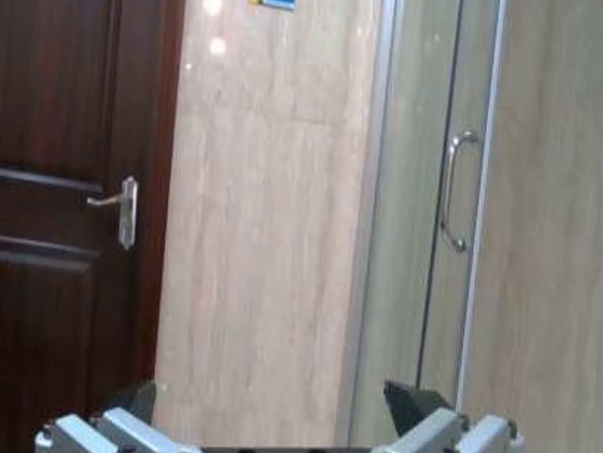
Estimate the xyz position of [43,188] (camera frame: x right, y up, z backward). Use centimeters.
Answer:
(-72.9, 8.2, -128.9)

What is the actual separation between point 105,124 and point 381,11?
2.621 ft

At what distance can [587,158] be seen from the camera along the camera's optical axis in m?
1.495

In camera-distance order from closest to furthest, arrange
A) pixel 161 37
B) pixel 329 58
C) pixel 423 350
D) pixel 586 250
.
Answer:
pixel 423 350 → pixel 161 37 → pixel 329 58 → pixel 586 250

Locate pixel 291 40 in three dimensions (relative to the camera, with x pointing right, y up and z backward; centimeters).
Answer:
(-3.2, 37.5, -131.0)

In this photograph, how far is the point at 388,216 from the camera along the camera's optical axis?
1.368 metres

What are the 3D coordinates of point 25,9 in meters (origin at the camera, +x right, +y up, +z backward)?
(-0.762, 0.451, -1.260)

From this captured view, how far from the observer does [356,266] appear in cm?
134.3

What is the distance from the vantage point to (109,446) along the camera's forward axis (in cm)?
13.9

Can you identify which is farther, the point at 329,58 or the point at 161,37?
the point at 329,58

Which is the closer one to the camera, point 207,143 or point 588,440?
point 207,143

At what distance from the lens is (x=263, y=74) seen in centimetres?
129.8

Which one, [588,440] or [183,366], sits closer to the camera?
[183,366]

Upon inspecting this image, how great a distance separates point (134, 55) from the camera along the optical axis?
51.92 inches

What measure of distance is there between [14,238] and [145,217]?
1.321ft

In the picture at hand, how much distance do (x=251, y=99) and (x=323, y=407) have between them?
667 millimetres

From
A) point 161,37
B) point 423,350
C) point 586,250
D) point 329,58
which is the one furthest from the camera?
point 586,250

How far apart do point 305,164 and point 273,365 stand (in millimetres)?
422

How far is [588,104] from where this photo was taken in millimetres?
1490

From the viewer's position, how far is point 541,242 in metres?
1.477

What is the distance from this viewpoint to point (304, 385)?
134.7cm

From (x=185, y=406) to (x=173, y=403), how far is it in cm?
3.3

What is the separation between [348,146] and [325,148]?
0.215 ft
